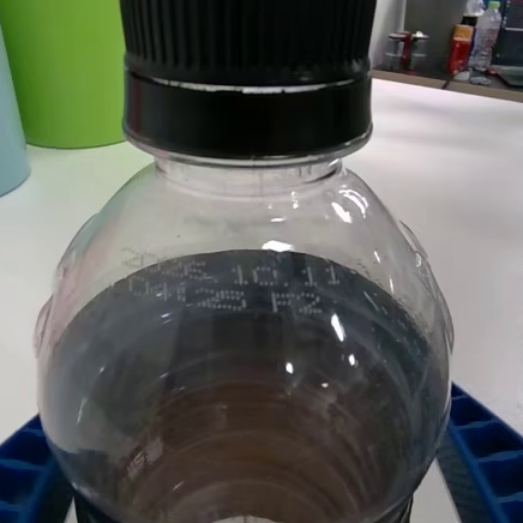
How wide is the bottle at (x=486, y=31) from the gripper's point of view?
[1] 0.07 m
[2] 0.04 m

[1]

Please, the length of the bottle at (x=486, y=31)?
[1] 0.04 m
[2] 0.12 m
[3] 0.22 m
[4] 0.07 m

[3]

